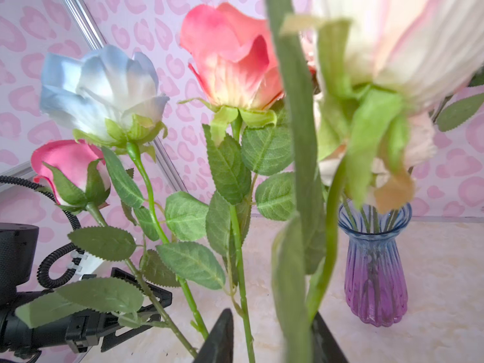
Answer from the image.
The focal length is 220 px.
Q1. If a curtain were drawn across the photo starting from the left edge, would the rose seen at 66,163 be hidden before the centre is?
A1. yes

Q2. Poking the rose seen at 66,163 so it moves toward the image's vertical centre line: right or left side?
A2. left

